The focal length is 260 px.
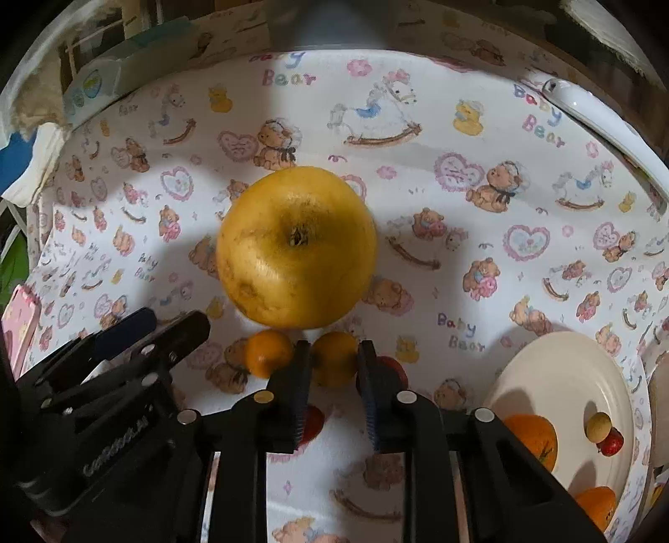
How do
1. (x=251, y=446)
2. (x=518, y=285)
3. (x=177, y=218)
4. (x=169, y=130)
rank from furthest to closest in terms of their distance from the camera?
(x=177, y=218) > (x=518, y=285) > (x=169, y=130) > (x=251, y=446)

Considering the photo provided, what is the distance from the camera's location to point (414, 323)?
6.45 inches

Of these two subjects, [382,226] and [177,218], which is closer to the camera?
[382,226]

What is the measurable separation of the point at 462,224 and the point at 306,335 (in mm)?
121

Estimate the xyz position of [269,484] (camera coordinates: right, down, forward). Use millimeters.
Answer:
(-35, 110, 104)

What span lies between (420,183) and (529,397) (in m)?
0.15

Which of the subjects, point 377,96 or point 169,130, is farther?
point 169,130

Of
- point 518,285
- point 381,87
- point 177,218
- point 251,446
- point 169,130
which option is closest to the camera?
point 251,446

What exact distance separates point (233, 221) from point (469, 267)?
15.5 centimetres

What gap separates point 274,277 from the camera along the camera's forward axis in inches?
4.11

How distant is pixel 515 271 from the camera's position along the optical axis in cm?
15.7

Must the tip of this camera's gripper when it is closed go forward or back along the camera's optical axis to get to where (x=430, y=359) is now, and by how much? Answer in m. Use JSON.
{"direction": "forward", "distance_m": 0.020}

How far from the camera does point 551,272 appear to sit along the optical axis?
145 millimetres

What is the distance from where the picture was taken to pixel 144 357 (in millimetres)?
85

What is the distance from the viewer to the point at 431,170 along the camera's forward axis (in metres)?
0.12

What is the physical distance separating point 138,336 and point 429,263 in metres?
0.21

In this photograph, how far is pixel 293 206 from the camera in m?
0.11

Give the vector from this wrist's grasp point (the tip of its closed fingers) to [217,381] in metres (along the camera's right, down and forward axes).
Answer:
(-0.073, 0.026, 0.009)

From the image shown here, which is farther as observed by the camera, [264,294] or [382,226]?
[382,226]

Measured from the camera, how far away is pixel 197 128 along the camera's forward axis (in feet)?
0.41

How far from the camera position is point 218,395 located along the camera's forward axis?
0.438 ft

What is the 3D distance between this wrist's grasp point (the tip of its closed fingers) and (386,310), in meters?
0.06

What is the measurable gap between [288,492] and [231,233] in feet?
0.45

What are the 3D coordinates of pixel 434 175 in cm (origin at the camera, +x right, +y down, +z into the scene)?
(5.6, -5.9, 12.7)

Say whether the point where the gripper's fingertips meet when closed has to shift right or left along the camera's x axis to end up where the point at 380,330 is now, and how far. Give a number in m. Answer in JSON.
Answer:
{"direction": "right", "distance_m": 0.029}

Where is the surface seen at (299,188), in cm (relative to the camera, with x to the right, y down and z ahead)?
(-1.6, -4.2, 11.0)
